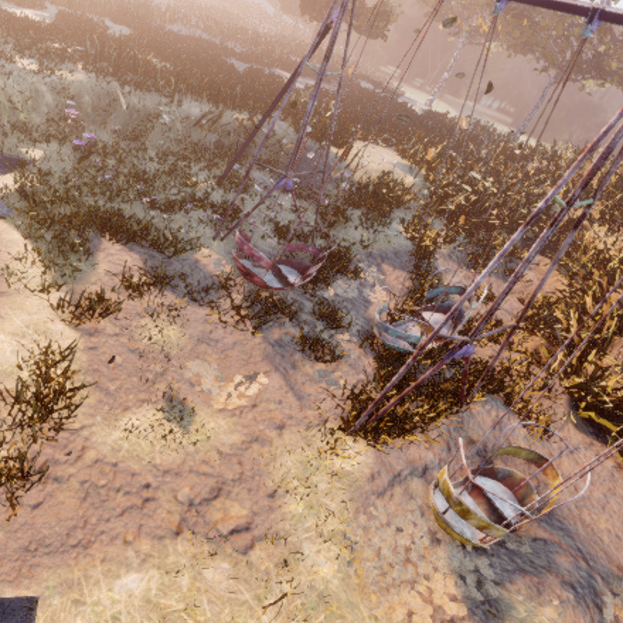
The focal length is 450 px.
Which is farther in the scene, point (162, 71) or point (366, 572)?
point (162, 71)

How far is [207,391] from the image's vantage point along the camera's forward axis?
24.1 feet

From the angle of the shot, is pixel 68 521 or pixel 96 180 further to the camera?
pixel 96 180

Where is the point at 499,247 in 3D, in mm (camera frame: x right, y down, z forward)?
(6143, -2146, 15989)

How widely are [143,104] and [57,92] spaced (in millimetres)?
2749

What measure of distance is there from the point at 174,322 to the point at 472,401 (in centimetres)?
586

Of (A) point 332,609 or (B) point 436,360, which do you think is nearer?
(A) point 332,609

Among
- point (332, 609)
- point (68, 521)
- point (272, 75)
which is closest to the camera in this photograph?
point (68, 521)

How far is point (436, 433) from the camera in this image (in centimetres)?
827

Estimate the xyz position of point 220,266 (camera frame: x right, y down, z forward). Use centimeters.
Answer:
(-213, -102, 1022)

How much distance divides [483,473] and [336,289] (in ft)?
18.2

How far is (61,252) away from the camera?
8334 mm

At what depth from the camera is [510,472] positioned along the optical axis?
298 inches

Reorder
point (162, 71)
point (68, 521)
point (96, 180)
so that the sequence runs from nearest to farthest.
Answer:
point (68, 521)
point (96, 180)
point (162, 71)

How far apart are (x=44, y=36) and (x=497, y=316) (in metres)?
20.3

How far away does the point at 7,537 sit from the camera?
4.39 metres

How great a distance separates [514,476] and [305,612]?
4.19 meters

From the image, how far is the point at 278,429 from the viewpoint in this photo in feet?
22.8

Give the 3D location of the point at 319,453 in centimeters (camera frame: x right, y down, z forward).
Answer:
(8, 215, 687)

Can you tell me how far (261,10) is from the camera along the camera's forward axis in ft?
221

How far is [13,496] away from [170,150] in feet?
41.7

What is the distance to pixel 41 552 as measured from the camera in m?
4.41

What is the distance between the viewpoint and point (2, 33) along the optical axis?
49.8 feet
